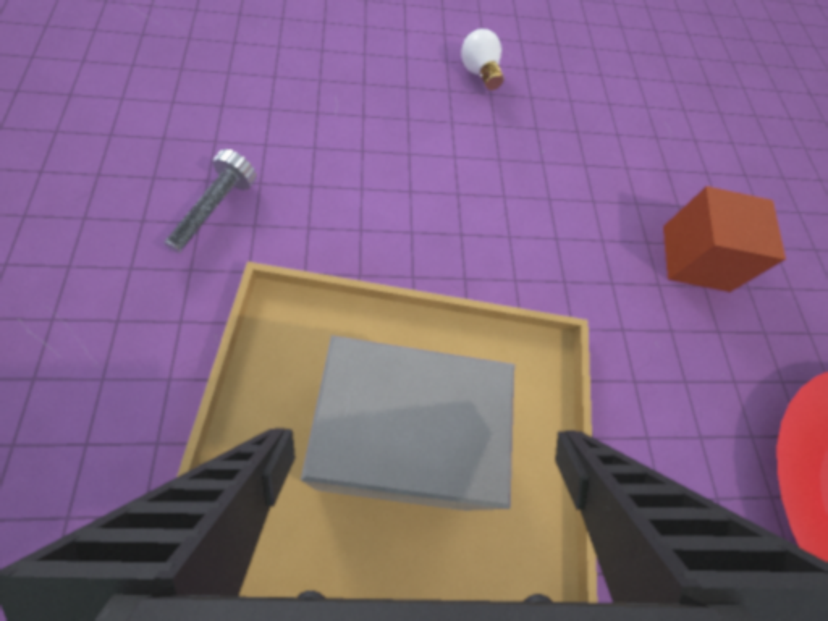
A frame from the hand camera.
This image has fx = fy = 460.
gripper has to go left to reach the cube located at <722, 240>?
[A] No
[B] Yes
A
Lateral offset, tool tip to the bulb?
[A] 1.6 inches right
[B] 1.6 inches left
A
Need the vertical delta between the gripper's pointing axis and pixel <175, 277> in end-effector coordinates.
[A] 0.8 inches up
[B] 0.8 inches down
A
